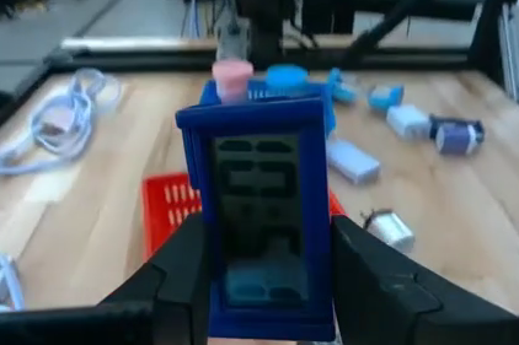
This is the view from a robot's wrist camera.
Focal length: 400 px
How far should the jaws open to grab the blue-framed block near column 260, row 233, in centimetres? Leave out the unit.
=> 3.0
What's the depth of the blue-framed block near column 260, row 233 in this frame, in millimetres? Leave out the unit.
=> 96
